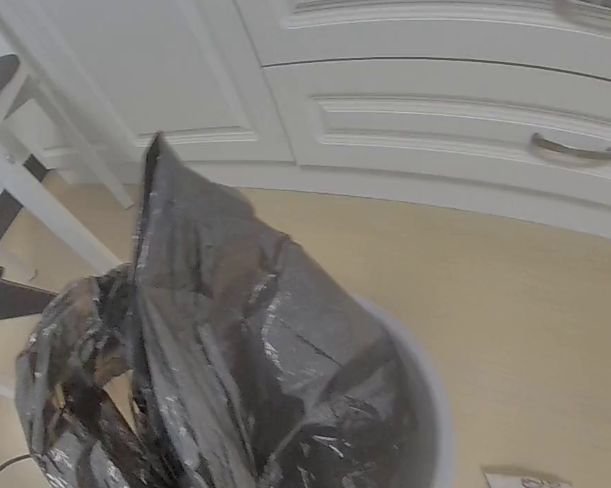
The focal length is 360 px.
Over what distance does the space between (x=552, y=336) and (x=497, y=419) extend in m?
0.139

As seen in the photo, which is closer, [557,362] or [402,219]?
[557,362]

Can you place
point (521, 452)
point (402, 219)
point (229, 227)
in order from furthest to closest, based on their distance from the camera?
point (402, 219) → point (521, 452) → point (229, 227)

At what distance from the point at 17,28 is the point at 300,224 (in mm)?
639

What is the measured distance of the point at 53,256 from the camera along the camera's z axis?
789 millimetres

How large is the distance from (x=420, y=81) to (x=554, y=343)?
14.62 inches

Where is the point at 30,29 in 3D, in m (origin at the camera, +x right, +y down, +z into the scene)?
(-0.460, -0.404, 0.489)

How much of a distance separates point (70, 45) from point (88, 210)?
1.536ft

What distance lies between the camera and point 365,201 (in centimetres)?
64.3

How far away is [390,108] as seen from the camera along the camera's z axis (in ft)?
1.555

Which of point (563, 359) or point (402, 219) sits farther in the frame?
point (402, 219)

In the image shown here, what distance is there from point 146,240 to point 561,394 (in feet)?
1.635

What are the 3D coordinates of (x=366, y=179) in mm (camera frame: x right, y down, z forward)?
(101, -107, 606)

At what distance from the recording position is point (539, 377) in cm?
40.5

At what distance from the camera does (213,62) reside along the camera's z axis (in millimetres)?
493

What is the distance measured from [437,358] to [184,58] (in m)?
0.552

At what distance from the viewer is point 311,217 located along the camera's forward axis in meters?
0.649

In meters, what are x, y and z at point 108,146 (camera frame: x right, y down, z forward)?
(-0.432, -0.233, 0.738)

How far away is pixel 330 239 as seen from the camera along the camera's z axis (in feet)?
2.009

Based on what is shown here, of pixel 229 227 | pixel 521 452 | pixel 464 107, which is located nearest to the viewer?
pixel 229 227

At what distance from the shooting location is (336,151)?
22.25 inches

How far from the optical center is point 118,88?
22.83 inches
